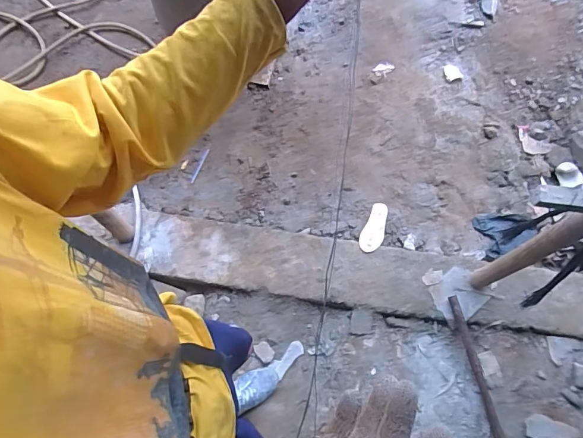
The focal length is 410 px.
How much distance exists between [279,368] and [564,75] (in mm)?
2207

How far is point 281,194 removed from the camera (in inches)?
72.14

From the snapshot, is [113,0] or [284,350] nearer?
[284,350]

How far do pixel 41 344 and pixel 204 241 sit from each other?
1.44 metres

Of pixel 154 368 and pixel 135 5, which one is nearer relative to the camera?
pixel 154 368

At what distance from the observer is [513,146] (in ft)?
6.66

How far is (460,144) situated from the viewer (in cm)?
196.0

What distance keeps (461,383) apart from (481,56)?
5.638ft

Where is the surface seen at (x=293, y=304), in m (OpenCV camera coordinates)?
(0.011, 0.335, 1.586)

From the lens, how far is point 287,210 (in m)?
1.80

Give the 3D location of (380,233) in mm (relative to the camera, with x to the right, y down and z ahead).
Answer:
(375, 62, 1702)

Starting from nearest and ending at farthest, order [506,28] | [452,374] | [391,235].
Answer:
[452,374] < [391,235] < [506,28]

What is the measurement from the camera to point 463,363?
152.4cm

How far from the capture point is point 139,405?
0.36 metres

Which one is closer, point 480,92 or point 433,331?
point 433,331

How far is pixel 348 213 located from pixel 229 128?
2.372ft

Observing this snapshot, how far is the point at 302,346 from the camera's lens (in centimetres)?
153.7

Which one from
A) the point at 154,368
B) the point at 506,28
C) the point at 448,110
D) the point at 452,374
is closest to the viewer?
the point at 154,368

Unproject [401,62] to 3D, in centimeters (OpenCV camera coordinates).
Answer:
(60.1, -85.1, 219.8)

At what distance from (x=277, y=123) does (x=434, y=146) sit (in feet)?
2.54

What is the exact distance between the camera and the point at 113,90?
398 mm

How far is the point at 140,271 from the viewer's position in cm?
45.3

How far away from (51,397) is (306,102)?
6.400 feet
